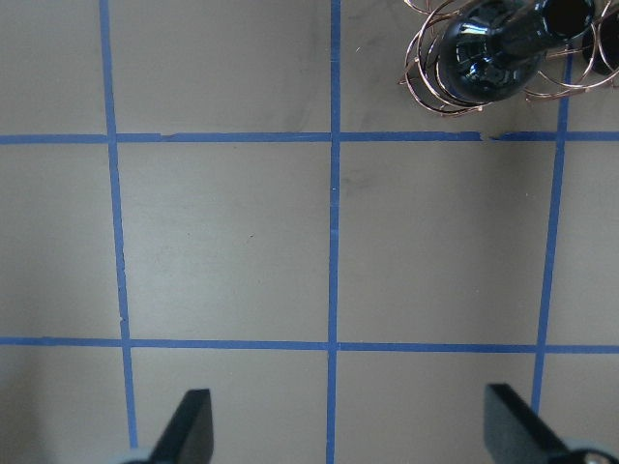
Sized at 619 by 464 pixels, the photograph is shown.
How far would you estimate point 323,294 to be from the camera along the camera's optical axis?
51.1 centimetres

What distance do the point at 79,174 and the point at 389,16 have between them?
1.230ft

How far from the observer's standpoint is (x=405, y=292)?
0.507 metres

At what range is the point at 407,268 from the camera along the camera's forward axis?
50.2 centimetres

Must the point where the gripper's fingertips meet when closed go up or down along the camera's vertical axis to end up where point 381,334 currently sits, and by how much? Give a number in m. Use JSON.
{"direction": "down", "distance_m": 0.062}

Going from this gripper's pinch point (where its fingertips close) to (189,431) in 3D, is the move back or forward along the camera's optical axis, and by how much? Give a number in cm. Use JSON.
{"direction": "back", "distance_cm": 4.1}

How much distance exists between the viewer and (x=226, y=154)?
487 mm

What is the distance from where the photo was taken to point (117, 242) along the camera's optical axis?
510 mm

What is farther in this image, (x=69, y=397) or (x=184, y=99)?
(x=69, y=397)

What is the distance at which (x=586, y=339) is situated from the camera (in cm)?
50.8

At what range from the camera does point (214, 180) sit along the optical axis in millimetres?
493

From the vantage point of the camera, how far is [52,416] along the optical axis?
554mm

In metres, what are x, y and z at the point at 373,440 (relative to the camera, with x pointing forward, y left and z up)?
(0.542, -0.071, -0.256)

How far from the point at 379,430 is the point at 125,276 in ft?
1.157

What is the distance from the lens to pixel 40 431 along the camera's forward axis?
1.834ft

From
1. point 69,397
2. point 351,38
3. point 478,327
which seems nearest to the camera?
point 351,38

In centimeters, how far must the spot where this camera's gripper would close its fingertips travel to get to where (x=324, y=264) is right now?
34.6

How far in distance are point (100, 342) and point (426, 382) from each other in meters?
0.390

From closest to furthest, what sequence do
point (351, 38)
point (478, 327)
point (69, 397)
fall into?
point (351, 38)
point (478, 327)
point (69, 397)

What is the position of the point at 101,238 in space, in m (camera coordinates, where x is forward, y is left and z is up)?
(0.510, 0.245, -0.010)

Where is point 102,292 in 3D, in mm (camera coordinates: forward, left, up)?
(522, 249, -74)

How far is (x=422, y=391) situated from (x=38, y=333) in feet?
1.522

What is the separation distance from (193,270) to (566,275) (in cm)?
41.9

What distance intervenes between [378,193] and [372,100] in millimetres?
99

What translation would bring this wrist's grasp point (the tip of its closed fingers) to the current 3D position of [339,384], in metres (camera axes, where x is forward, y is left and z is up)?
(0.371, -0.018, -0.124)

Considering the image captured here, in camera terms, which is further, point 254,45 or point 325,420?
point 325,420

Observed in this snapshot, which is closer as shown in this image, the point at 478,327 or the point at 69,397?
the point at 478,327
